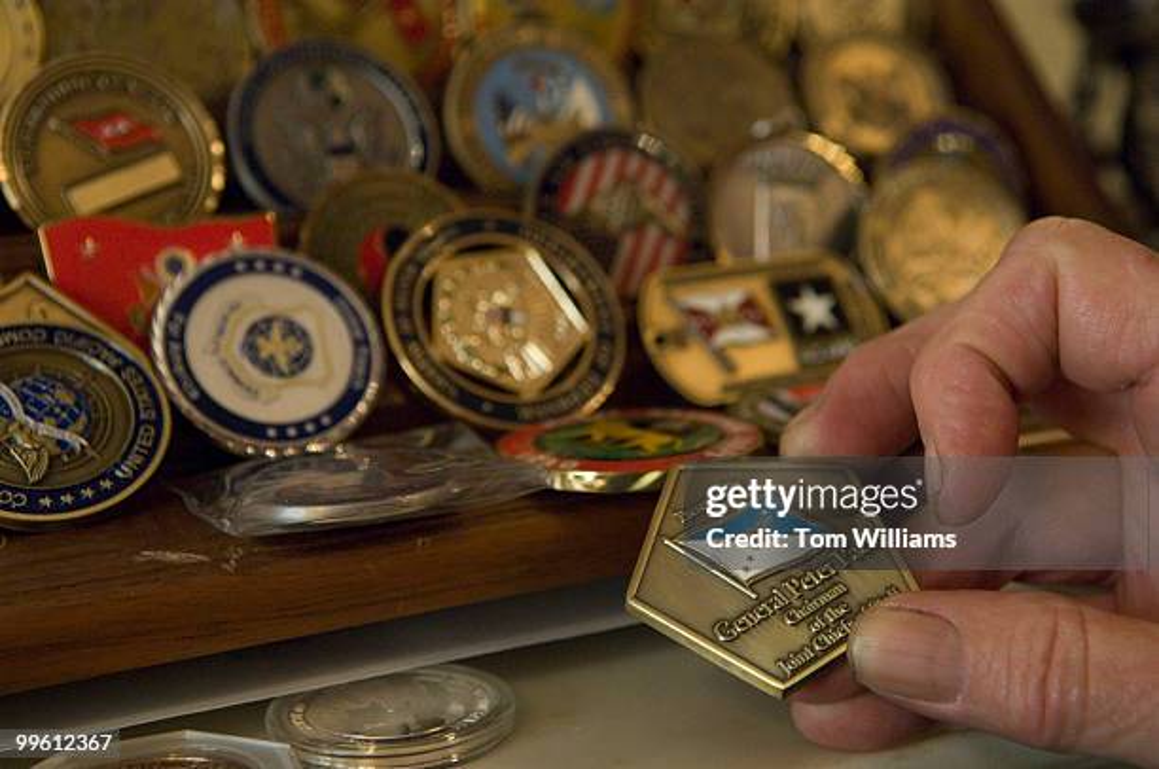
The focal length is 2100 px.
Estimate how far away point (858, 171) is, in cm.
45.2
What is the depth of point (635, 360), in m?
0.412
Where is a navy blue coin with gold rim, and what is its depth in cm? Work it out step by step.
Location: (502, 319)
Edges: (391, 266), (618, 375)
Apparent size = √((618 − 391)² + (375 − 266)²) = 252 px
True size ≈ 4.7 cm
Distance = focal length × true size ÷ apparent size = 2100 × 4.7 ÷ 252 = 39.2 cm
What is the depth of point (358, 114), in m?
0.412
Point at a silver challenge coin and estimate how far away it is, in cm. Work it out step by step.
Location: (267, 353)
Edges: (156, 311), (377, 394)
Apparent size = √((377 − 156)² + (394 − 311)²) = 236 px
True size ≈ 4.1 cm
Distance = focal length × true size ÷ apparent size = 2100 × 4.1 ÷ 236 = 36.5 cm
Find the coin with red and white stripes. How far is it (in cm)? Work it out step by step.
Location: (622, 201)
Edges: (552, 158), (690, 247)
Apparent size = √((690 − 552)² + (247 − 158)²) = 164 px
True size ≈ 3.3 cm
Distance = focal length × true size ÷ apparent size = 2100 × 3.3 ÷ 164 = 42.3 cm
